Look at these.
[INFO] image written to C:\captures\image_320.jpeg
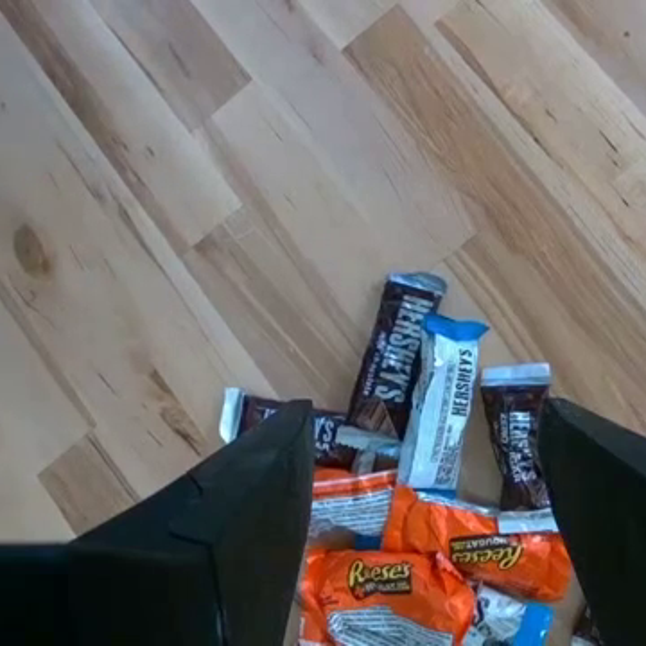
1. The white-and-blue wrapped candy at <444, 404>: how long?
8.0 cm or so.
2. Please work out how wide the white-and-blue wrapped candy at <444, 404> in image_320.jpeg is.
2.5 cm, roughly.
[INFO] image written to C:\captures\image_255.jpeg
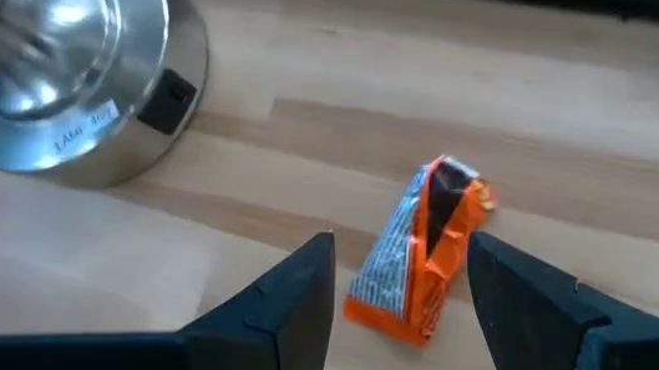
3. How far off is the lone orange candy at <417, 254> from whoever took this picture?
I'd say 16.3 cm.
